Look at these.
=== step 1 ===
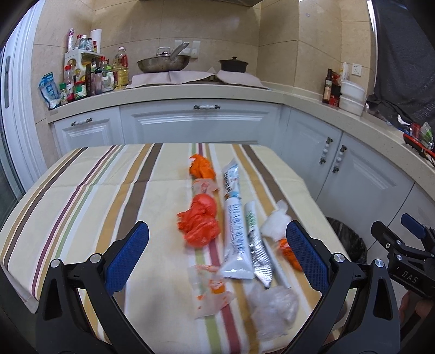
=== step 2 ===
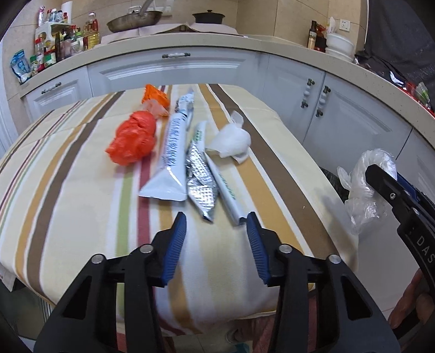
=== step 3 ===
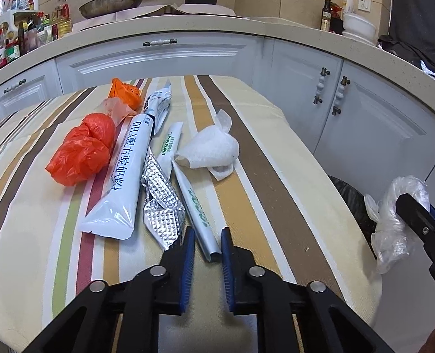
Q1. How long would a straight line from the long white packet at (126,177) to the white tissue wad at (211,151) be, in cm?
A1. 6.8

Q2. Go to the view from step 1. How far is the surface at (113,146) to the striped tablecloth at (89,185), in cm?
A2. 23.9

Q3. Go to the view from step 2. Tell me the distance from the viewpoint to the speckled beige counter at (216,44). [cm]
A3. 57.3

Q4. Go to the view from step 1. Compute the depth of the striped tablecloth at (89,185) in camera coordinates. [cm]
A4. 31.1

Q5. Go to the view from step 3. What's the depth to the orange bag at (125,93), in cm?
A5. 24.2

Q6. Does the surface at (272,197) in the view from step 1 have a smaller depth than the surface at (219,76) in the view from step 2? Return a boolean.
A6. True

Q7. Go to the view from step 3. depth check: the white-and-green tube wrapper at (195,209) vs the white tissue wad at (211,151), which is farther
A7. white tissue wad

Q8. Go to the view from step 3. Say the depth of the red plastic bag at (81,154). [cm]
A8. 12.9

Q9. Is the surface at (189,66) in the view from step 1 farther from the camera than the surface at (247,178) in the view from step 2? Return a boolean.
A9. True

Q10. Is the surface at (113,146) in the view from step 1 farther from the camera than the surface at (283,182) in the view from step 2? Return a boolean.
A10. True

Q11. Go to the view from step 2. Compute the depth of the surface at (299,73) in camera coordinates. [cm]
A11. 51.5

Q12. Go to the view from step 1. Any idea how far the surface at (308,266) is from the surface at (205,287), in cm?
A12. 14.8

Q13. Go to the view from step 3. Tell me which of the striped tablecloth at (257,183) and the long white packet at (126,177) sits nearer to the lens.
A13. long white packet

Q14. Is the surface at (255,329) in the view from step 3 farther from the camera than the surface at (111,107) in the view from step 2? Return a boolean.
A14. False

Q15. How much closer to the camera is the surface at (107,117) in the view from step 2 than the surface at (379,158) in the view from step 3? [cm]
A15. 9.3

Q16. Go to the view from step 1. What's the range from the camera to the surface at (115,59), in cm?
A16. 68.7

